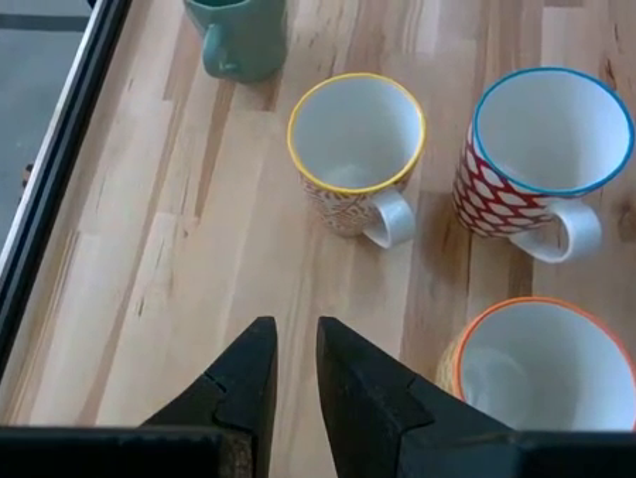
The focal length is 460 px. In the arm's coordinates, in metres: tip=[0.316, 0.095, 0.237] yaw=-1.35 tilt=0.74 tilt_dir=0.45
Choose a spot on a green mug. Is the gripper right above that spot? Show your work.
Green mug: at (239, 26)
Going straight down, the gripper lands at: (343, 402)
Error right in the picture ≈ -0.058 m
Error up in the picture ≈ 0.279 m
Picture right, in the arm's axes = (cos(yaw), sin(yaw)) = (cos(-1.35), sin(-1.35)) = (0.219, -0.976)
Picture up, in the arm's axes = (-sin(yaw), cos(yaw)) = (0.976, 0.219)
Move = error right * picture right + error up * picture up = -0.058 * (0.219, -0.976) + 0.279 * (0.976, 0.219) = (0.260, 0.118) m
Target = tip + move = (0.316, 0.095) + (0.260, 0.118) = (0.576, 0.213) m
Distance to move = sqrt(0.260^2 + 0.118^2) = 0.286 m
Lined up (within 0.02 m)? 0.286 >= 0.02, so no
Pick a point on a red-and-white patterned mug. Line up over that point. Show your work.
Red-and-white patterned mug: at (547, 149)
Going straight down, the gripper lands at: (343, 402)
Error right in the picture ≈ 0.146 m
Error up in the picture ≈ 0.154 m
Picture right, in the arm's axes = (cos(yaw), sin(yaw)) = (cos(-1.35), sin(-1.35)) = (0.219, -0.976)
Picture up, in the arm's axes = (-sin(yaw), cos(yaw)) = (0.976, 0.219)
Move = error right * picture right + error up * picture up = 0.146 * (0.219, -0.976) + 0.154 * (0.976, 0.219) = (0.182, -0.109) m
Target = tip + move = (0.316, 0.095) + (0.182, -0.109) = (0.498, -0.014) m
Distance to move = sqrt(0.182^2 + (-0.109)^2) = 0.212 m
Lined up to begin with (within 0.02 m)? 0.212 >= 0.02, so no
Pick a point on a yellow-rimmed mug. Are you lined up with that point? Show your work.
Yellow-rimmed mug: at (356, 122)
Going straight down, the gripper lands at: (343, 402)
Error right in the picture ≈ 0.024 m
Error up in the picture ≈ 0.185 m
Picture right, in the arm's axes = (cos(yaw), sin(yaw)) = (cos(-1.35), sin(-1.35)) = (0.219, -0.976)
Picture up, in the arm's axes = (-sin(yaw), cos(yaw)) = (0.976, 0.219)
Move = error right * picture right + error up * picture up = 0.024 * (0.219, -0.976) + 0.185 * (0.976, 0.219) = (0.186, 0.017) m
Target = tip + move = (0.316, 0.095) + (0.186, 0.017) = (0.502, 0.112) m
Distance to move = sqrt(0.186^2 + 0.017^2) = 0.187 m
Lined up (within 0.02 m)? 0.187 >= 0.02, so no
